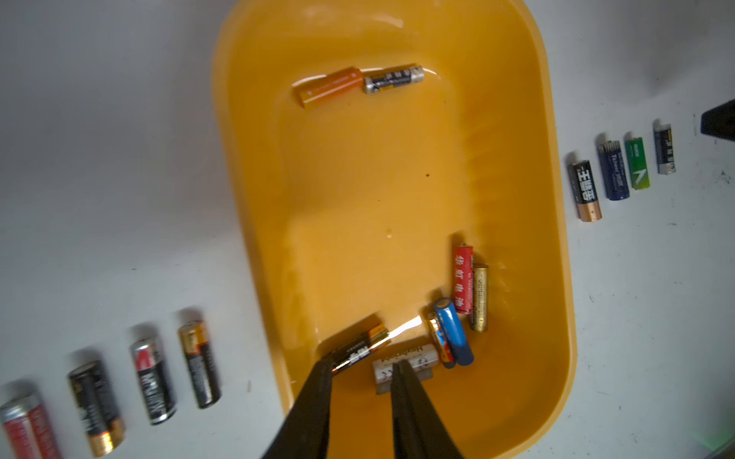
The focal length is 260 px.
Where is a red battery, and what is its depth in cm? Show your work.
Location: (463, 251)
Opposite edges: (462, 243), (463, 313)
Span in pixels = √((463 − 462)² + (313 − 243)²) = 70 px
Actual span ≈ 4.9 cm
Depth = focal length × actual span ÷ span in pixels = 260 × 4.9 ÷ 70 = 18.2 cm
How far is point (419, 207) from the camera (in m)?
0.191
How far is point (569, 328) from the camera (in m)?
0.149
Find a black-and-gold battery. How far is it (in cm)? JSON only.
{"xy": [88, 378], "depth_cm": 14.6}
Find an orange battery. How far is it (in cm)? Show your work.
Location: (343, 80)
Opposite edges: (299, 97), (361, 74)
Span in pixels = √((361 − 299)² + (97 − 74)²) = 66 px
Actual span ≈ 4.3 cm
Depth = focal length × actual span ÷ span in pixels = 260 × 4.3 ÷ 66 = 16.9 cm
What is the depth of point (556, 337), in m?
0.156
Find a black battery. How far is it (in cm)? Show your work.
Location: (149, 360)
Opposite edges: (143, 338), (164, 421)
Span in pixels = √((164 − 143)² + (421 − 338)²) = 86 px
Actual span ≈ 5.0 cm
Depth = focal length × actual span ÷ span in pixels = 260 × 5.0 ÷ 86 = 15.1 cm
